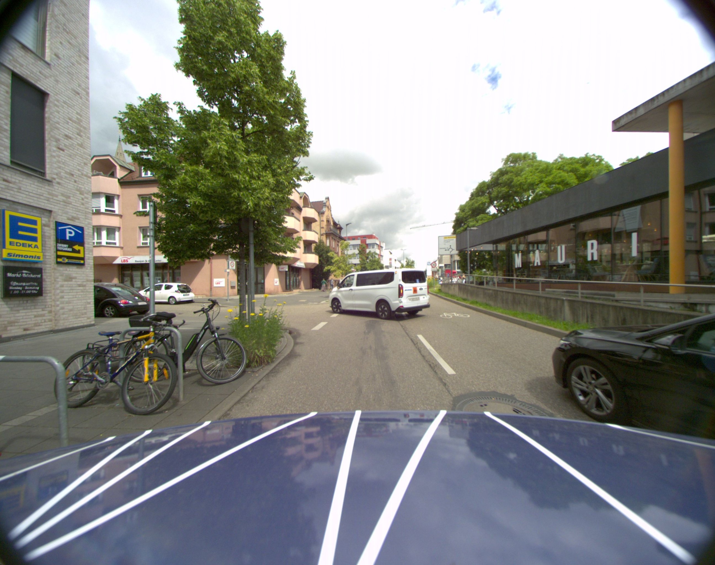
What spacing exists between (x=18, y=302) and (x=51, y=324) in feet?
3.53

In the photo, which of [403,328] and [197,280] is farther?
[197,280]

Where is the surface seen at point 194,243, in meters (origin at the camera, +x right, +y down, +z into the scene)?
(-2.99, -0.75, 4.55)

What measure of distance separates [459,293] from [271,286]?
16.2 meters

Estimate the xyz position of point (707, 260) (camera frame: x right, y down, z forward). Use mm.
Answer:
(10492, -739, 7567)

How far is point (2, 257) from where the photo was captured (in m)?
6.21

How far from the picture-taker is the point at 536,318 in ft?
27.3

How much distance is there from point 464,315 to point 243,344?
9197 millimetres

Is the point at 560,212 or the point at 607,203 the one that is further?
the point at 560,212

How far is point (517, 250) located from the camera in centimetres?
3556

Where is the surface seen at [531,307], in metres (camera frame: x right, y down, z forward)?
(5.91, 0.77, 8.61)

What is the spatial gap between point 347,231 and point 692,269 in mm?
25235

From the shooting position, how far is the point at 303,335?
794 centimetres

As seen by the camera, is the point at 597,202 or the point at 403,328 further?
the point at 597,202

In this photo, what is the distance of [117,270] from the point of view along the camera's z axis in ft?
72.4

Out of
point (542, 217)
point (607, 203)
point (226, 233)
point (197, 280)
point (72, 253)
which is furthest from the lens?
point (197, 280)

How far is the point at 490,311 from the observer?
35.1 ft

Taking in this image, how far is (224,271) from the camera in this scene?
68.3 feet

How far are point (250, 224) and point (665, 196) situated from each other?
1228cm

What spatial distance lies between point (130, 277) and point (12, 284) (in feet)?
80.5

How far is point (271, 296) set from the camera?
2212 centimetres

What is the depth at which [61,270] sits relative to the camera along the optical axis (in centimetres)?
755

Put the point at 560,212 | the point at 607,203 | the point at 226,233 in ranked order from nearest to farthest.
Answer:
the point at 226,233 < the point at 607,203 < the point at 560,212
